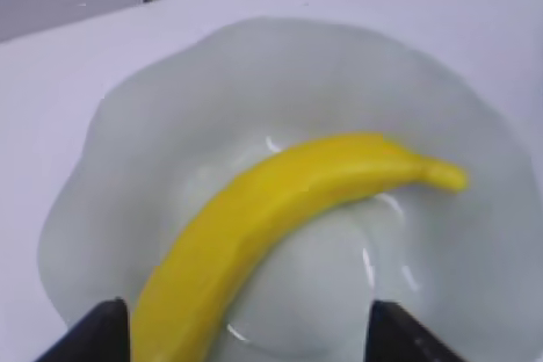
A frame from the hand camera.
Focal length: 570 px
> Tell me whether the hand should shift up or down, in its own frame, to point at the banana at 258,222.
down
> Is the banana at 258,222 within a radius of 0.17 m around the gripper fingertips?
yes
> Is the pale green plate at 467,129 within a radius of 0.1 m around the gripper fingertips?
no
